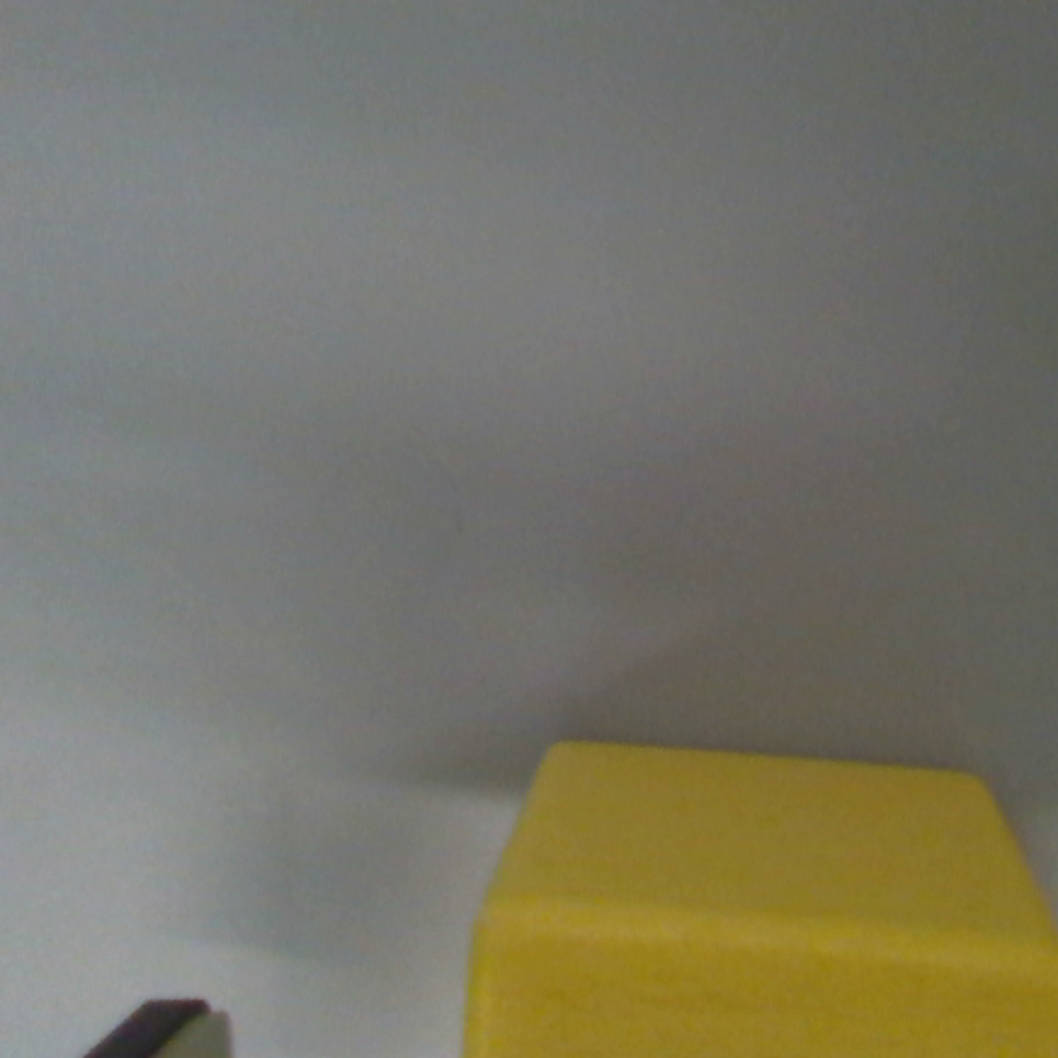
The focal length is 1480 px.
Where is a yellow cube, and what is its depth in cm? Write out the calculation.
Position in the image: (697, 908)
Edge pixels: (486, 905), (1042, 905)
Apparent span = 1042 - 486 = 556 px
Real span ≈ 4.2 cm
Distance = focal length · real span / apparent span = 1480 · 4.2 / 556 = 11.2 cm
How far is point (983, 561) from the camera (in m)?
0.143
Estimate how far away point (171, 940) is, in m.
0.149
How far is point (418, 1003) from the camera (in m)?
0.149
